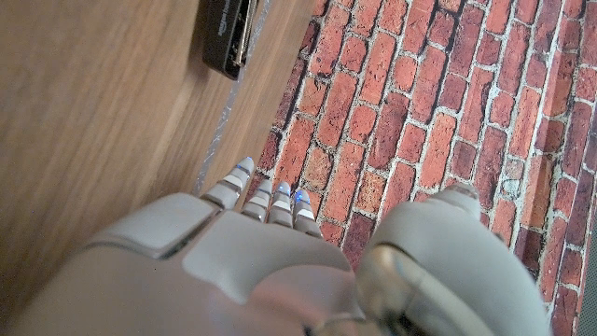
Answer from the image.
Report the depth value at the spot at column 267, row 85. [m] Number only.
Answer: 0.364
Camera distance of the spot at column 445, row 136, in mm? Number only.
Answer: 527
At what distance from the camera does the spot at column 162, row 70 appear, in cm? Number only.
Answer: 13.4
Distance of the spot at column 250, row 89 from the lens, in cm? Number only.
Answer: 29.4
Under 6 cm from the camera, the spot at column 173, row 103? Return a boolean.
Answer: False
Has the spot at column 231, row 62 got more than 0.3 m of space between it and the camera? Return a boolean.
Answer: False
